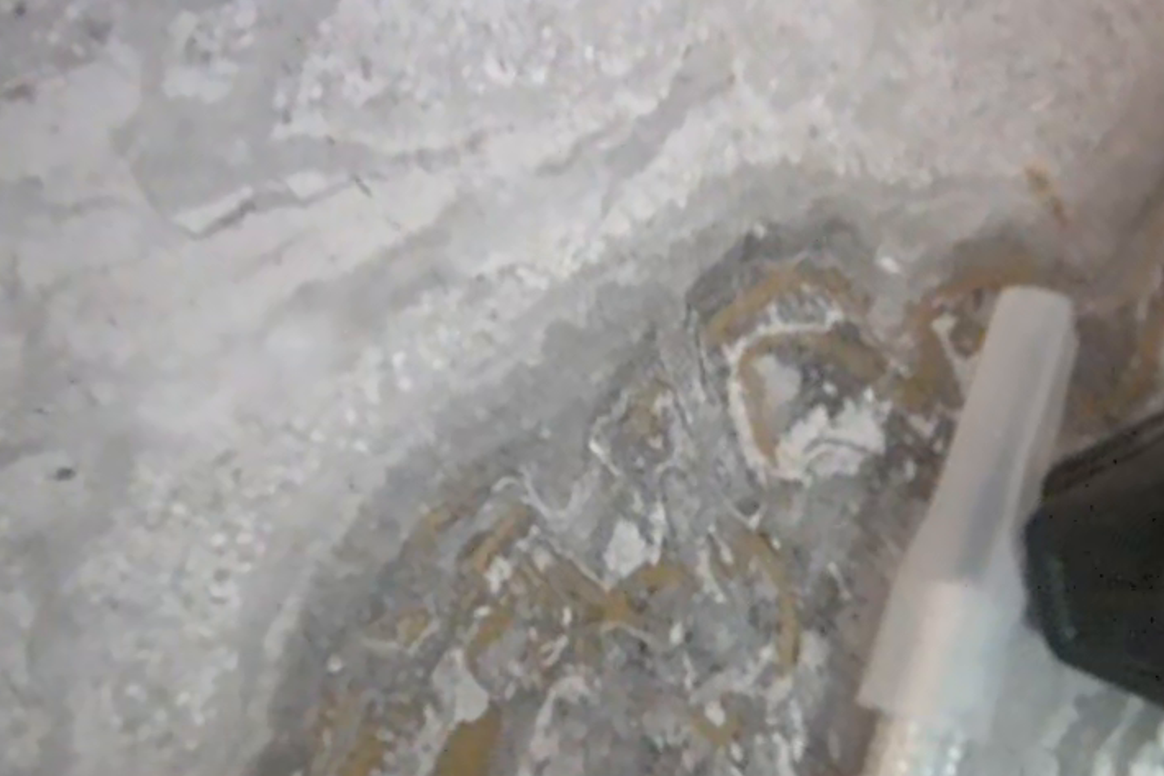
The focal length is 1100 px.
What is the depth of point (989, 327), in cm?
11.4
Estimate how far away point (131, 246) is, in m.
0.103
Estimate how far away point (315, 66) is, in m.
0.107
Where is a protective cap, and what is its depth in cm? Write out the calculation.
Location: (950, 619)
Opposite edges: (917, 723), (1060, 295)
Apparent span = sqrt((1060 - 917)**2 + (723 - 295)**2) = 451 px
Actual span ~ 4.3 cm
Depth = focal length * actual span / apparent span = 1100 * 4.3 / 451 = 10.5 cm
